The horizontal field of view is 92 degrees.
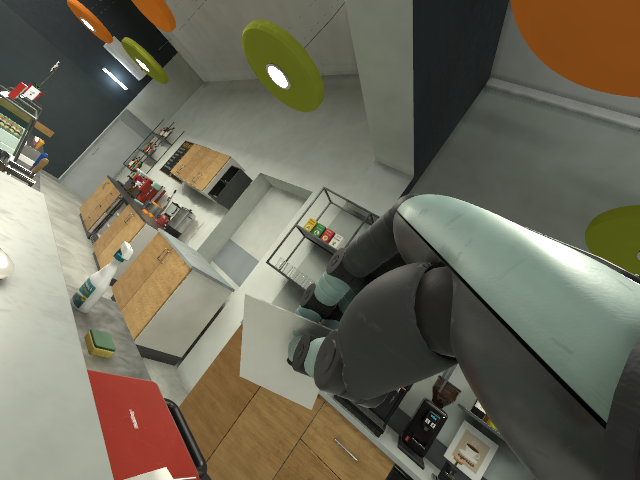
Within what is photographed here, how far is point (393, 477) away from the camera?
173.0 cm

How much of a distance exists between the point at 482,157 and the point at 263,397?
274.2 cm

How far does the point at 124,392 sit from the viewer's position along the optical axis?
0.670 m

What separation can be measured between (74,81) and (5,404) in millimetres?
8799

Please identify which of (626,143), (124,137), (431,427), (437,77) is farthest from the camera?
(124,137)

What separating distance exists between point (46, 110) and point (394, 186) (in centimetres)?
776.9

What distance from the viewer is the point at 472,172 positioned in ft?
9.323

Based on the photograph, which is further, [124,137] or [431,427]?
[124,137]

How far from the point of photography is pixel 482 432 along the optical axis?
213.3 cm

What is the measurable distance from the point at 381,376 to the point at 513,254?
0.154 feet

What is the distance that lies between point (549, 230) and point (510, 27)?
176.2cm

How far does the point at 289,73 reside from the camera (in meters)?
2.072

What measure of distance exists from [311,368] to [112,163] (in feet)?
30.129

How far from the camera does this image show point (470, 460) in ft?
6.795

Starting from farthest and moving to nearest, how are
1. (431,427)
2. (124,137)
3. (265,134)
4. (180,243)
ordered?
(124,137)
(265,134)
(180,243)
(431,427)

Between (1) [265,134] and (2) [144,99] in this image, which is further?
(2) [144,99]

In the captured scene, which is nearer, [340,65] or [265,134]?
[340,65]

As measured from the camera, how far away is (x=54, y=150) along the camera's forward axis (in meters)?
6.800

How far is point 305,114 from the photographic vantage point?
4.448 meters

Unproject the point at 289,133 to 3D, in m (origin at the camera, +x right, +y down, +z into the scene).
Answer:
(-0.435, -1.520, 4.398)

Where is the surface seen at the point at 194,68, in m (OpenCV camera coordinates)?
(-3.208, -4.384, 7.879)

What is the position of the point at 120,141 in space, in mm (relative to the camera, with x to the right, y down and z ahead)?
(-4847, -2393, 7488)

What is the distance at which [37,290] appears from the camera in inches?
20.59
